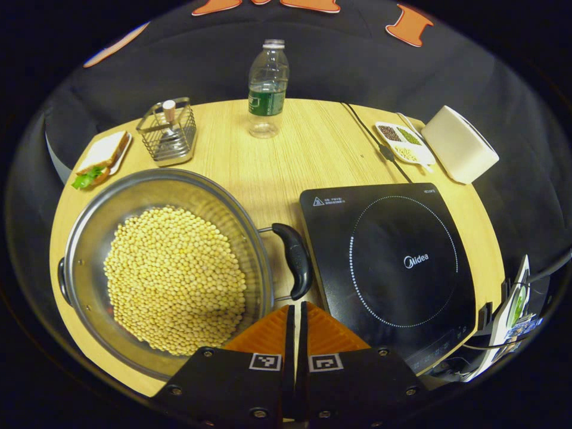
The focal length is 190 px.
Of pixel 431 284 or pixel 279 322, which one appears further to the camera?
pixel 431 284

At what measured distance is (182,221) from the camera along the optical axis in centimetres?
22.6

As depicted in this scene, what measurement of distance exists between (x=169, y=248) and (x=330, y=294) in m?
0.202

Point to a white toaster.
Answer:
[460, 145]

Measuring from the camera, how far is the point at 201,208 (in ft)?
0.722

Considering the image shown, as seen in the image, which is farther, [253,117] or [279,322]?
[253,117]

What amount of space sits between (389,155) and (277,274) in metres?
0.315

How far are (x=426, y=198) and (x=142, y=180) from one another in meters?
0.400

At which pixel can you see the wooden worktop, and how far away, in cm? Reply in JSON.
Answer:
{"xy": [304, 143], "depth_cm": 34.1}

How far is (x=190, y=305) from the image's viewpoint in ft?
0.592

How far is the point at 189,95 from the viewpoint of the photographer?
0.391m

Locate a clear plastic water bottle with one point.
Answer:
[267, 89]

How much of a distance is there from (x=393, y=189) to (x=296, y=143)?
0.656 feet

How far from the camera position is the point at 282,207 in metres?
0.269

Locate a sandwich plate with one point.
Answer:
(102, 158)

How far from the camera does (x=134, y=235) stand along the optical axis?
207 mm

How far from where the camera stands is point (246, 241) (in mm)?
180

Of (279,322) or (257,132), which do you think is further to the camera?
(257,132)

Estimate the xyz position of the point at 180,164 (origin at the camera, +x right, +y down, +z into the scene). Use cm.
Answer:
(-18.5, -9.9, 28.7)

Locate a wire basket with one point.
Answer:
[168, 132]

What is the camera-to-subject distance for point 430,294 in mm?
166

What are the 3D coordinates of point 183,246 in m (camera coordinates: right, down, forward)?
(-0.130, 0.046, 0.213)

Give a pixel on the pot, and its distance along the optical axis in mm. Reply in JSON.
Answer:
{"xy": [167, 271], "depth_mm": 197}
